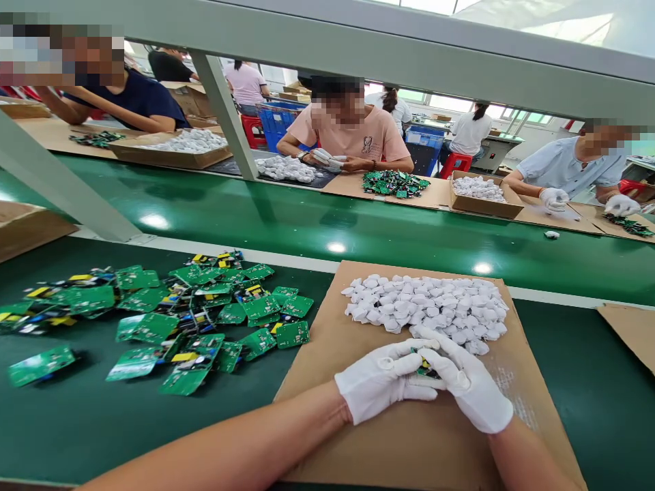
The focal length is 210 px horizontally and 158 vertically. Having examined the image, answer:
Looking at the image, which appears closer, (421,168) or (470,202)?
(470,202)

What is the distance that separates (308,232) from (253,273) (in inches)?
35.74

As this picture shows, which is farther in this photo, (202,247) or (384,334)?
(202,247)

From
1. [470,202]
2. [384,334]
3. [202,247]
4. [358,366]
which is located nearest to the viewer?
[358,366]

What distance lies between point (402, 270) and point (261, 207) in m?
0.783

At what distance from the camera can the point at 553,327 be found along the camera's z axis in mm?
295

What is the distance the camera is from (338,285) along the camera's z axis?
437 mm

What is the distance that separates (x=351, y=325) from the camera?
0.363 m

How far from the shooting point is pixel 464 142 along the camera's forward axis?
238.3 centimetres

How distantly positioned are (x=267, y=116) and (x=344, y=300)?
339.9 centimetres

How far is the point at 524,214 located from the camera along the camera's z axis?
0.666 m

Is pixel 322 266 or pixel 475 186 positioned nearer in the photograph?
pixel 322 266

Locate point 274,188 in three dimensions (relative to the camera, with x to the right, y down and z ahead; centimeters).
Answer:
(-18.3, -28.6, 92.0)

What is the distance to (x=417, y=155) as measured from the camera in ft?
8.441

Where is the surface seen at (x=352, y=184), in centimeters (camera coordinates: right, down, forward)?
(10.1, -31.9, 86.3)

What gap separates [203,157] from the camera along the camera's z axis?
0.957 m

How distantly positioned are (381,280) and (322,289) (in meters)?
0.117

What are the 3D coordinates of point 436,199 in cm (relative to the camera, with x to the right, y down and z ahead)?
(41.6, -24.6, 75.3)

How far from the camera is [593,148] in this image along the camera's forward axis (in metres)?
0.699

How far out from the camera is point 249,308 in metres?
0.387

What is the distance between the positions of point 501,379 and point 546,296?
0.882 ft

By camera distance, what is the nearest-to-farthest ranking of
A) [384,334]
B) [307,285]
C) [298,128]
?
[384,334] < [307,285] < [298,128]

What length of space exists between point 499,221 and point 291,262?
2.380 feet
